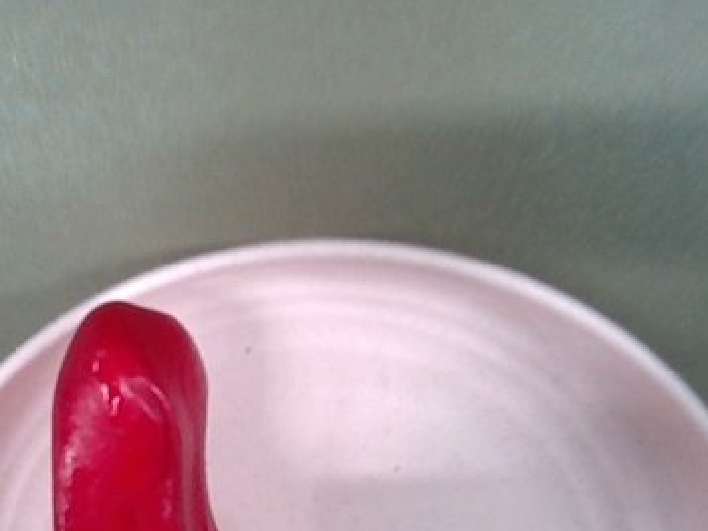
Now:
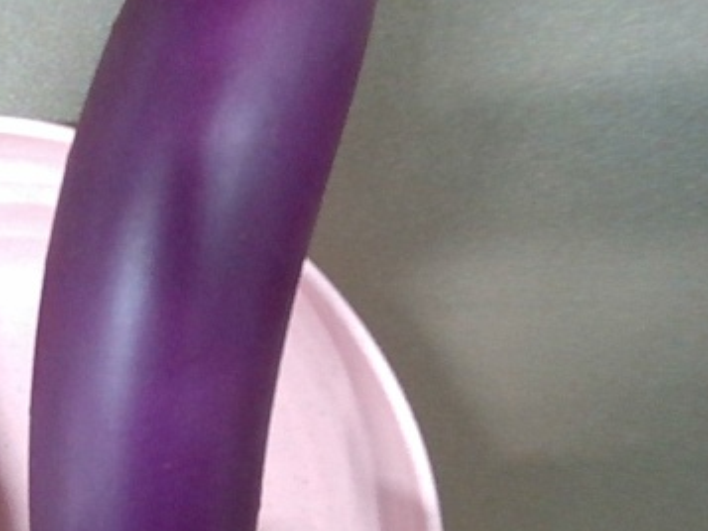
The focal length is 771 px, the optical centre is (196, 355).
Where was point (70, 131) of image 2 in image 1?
[467, 266]
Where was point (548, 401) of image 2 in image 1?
out of view
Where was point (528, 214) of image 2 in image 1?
out of view
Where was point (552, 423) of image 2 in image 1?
out of view
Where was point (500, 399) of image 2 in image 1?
out of view
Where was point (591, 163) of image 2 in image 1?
out of view
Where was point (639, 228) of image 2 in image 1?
out of view
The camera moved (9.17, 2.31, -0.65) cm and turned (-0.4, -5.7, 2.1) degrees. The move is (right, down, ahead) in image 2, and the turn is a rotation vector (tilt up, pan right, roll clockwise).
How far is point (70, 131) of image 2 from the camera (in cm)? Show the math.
Same point in image 1: (467, 266)
Lens distortion: small
Corrected for the turn = (467, 266) rotated by (0.4, 5.7, -2.1) degrees = (553, 245)
Disparity in x = 553 - 70 = 483 px
Pixels from centre = 553 - 196 = 357 px
Depth = (focal length * move right - pixels from centre * move ahead) / disparity = (771 * 9.17 - 357 * (-0.65)) / 483 = (7070.07 - (-232.05)) / 483 = 7302.12 / 483 = 15.1 cm
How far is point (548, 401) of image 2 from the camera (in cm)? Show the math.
Same point in image 1: out of view, so can't triangulate
Estimated depth ~ 17.1 cm
